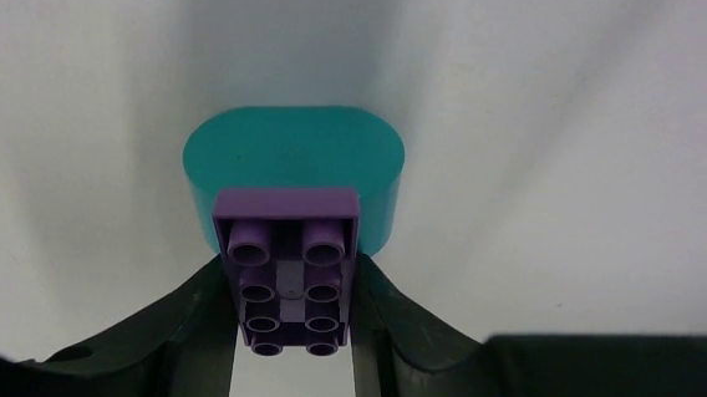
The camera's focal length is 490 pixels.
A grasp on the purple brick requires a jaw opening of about 3.0 centimeters.
